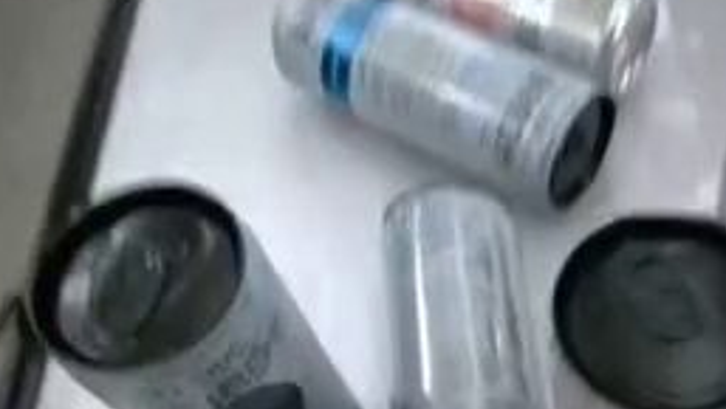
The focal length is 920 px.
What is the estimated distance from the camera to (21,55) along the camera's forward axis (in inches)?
21.34

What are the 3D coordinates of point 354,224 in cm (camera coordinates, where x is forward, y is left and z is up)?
(42.7, 0.2, -0.9)

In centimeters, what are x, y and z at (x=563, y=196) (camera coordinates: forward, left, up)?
(38.7, -8.6, 0.4)

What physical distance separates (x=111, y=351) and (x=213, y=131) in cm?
25.8

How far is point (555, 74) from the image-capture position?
0.379 meters

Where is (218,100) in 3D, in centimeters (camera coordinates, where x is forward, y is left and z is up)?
(49.1, 7.0, 5.2)

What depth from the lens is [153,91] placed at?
19.88 inches

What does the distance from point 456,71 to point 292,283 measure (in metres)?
0.117

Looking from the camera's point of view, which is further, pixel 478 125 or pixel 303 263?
pixel 303 263

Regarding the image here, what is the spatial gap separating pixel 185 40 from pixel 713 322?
383 mm

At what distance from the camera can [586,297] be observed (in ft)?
0.686

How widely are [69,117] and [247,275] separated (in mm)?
302

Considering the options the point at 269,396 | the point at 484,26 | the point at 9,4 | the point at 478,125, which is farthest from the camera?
the point at 9,4

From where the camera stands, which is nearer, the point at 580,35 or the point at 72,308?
the point at 72,308

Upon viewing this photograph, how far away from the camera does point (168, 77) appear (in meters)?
0.509

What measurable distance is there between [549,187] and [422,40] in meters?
0.086

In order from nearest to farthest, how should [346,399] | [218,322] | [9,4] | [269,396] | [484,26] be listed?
[269,396], [218,322], [346,399], [484,26], [9,4]

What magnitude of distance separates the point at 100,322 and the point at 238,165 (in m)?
0.232

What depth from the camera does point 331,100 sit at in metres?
0.431

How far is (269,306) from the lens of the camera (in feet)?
0.806

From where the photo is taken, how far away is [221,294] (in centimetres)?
23.2

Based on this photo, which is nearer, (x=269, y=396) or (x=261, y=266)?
(x=269, y=396)

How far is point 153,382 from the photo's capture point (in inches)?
9.03
